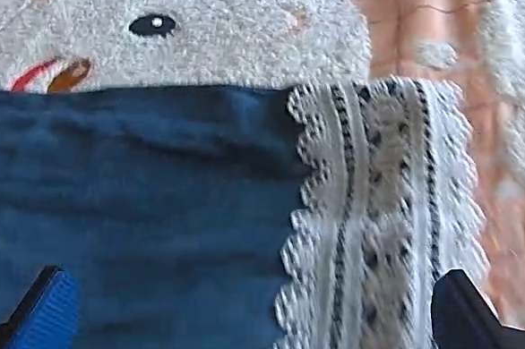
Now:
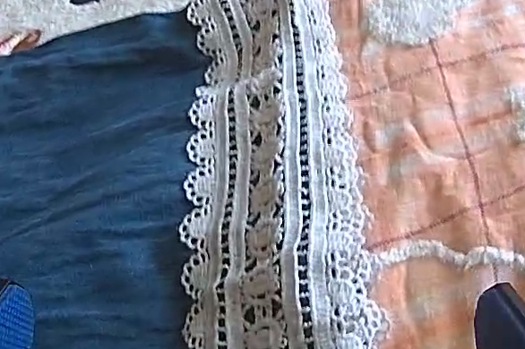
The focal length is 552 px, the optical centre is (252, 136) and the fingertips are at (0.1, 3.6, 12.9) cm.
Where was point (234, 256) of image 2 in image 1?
out of view
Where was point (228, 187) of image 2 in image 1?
out of view
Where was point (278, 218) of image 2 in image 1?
out of view
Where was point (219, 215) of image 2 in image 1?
out of view
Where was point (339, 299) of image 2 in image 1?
out of view
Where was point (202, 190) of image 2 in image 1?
out of view
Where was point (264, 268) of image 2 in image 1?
out of view
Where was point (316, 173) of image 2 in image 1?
out of view
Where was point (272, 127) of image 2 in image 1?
[394, 307]
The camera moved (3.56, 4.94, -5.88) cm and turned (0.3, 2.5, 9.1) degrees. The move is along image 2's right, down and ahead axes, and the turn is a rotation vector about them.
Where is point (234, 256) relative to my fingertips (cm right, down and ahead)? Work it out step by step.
Same point in image 1: out of view, so can't triangulate
Depth ~ 18.9 cm
Right of the camera = (x - centre x) * depth / focal length = (234 - 252) * 18.9 / 552 = -0.6 cm
Down from the camera = (y - centre y) * depth / focal length = (256 - 136) * 18.9 / 552 = 4.1 cm
Offset = (right, down, depth) - fingertips = (-0.6, 4.1, 18.9) - (0.1, 3.6, 12.9) = (-0.7, 0.5, 6.0) cm
Between the fingers? no
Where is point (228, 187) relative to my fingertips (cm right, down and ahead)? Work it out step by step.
Same point in image 1: out of view, so can't triangulate
Depth ~ 21.2 cm
Right of the camera = (x - centre x) * depth / focal length = (228 - 252) * 21.2 / 552 = -0.9 cm
Down from the camera = (y - centre y) * depth / focal length = (187 - 136) * 21.2 / 552 = 2.0 cm
Offset = (right, down, depth) - fingertips = (-0.9, 2.0, 21.2) - (0.1, 3.6, 12.9) = (-1.0, -1.6, 8.3) cm
Between the fingers? no
